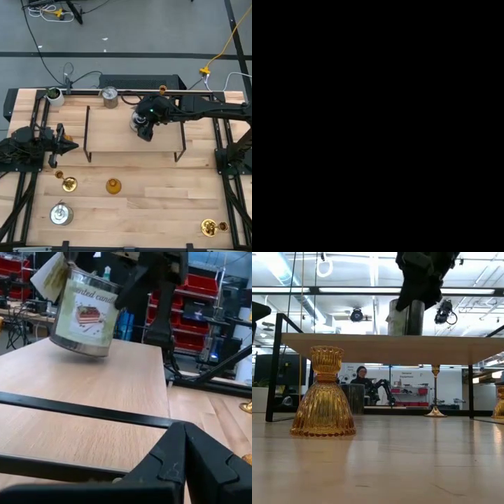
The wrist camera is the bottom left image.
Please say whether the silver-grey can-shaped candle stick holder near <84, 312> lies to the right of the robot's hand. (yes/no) no
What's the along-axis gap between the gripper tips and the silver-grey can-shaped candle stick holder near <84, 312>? Roughly 0.206 meters ahead of the tips.
